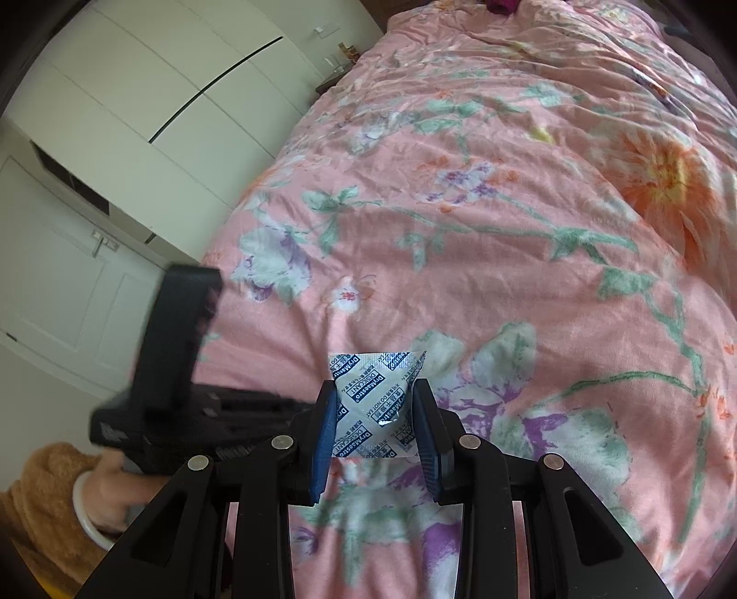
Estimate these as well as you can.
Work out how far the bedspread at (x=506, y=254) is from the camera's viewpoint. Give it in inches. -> 7.9
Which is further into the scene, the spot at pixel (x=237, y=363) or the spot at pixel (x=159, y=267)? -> spot at pixel (x=159, y=267)
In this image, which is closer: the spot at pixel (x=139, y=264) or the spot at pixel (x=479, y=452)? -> spot at pixel (x=479, y=452)
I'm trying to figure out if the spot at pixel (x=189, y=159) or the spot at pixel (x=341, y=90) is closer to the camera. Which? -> spot at pixel (x=341, y=90)
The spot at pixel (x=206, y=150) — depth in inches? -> 44.7
